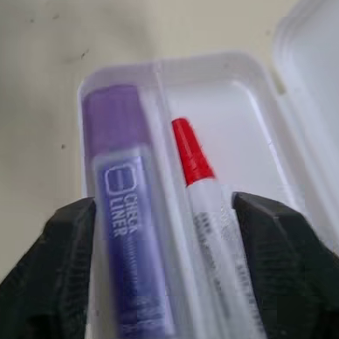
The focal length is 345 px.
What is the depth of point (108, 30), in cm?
21.7
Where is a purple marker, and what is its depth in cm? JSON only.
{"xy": [129, 250], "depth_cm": 12.3}
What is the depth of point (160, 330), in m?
0.112
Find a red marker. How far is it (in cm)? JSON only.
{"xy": [194, 157], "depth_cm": 14.8}
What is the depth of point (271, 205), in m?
0.088
